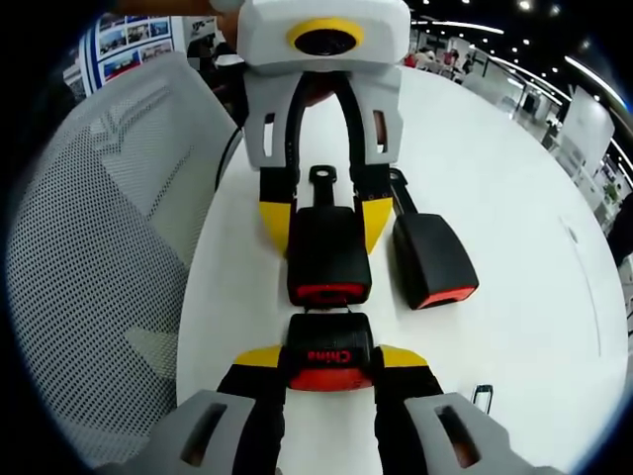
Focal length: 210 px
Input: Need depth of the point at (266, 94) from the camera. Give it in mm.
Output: 92 millimeters
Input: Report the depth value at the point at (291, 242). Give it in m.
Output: 0.143 meters
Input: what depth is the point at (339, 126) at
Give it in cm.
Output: 30.7 centimeters
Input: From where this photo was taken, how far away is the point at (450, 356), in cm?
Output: 12.4 centimeters
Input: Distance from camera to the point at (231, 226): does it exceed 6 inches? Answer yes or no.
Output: Yes
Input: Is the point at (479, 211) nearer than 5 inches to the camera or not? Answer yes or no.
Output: No
